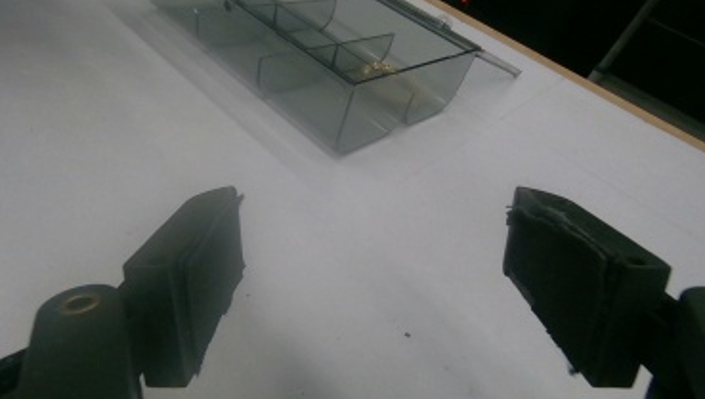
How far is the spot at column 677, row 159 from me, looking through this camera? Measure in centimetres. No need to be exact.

approximately 33 cm

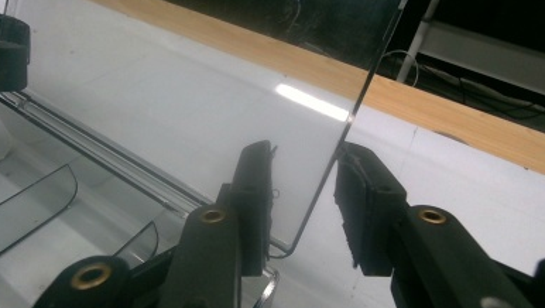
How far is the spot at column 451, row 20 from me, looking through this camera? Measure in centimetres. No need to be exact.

approximately 126 cm

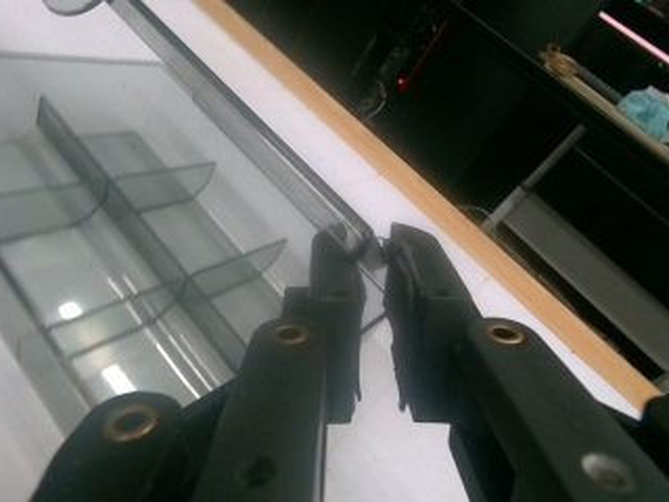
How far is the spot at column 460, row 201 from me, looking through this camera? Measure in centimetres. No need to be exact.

approximately 167 cm

